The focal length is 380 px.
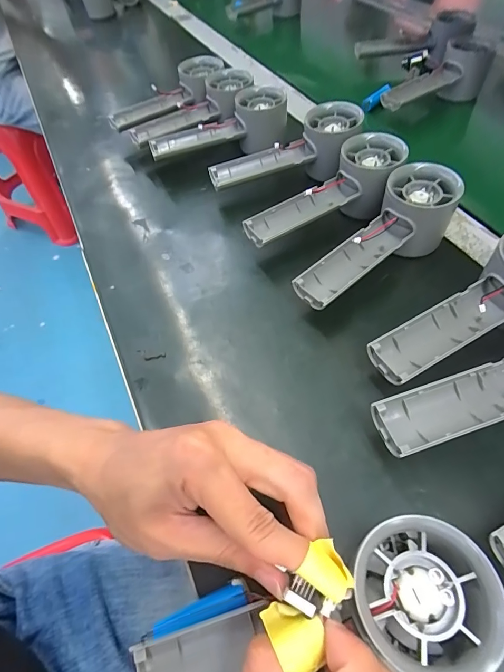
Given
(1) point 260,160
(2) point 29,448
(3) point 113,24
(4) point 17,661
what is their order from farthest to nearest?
1. (3) point 113,24
2. (1) point 260,160
3. (4) point 17,661
4. (2) point 29,448

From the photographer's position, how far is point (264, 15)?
73.2cm

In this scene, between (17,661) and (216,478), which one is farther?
(17,661)

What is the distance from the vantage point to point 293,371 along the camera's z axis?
11.08 inches

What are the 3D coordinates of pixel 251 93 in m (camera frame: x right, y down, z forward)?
(0.000, -0.276, 0.428)

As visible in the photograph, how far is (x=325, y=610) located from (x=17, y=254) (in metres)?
1.58

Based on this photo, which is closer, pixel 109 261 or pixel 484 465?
pixel 484 465

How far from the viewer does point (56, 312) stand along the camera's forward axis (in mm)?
1210

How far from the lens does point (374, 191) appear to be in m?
0.34

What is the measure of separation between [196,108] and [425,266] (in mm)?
334

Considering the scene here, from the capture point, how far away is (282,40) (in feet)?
2.45

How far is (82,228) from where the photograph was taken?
391 millimetres

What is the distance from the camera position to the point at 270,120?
42.9cm

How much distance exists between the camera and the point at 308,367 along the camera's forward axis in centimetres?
28.4

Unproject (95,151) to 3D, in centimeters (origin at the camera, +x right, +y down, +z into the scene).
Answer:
(-19.8, -23.4, 47.7)

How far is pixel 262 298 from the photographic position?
12.85 inches

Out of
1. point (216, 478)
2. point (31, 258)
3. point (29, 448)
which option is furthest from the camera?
point (31, 258)

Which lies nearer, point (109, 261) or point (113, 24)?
point (109, 261)

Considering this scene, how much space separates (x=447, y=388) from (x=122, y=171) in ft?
1.37

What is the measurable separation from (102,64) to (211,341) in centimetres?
77.9

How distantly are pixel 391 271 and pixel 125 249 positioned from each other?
0.817ft

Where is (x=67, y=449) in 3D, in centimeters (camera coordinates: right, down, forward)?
(-10.6, 6.6, 21.7)
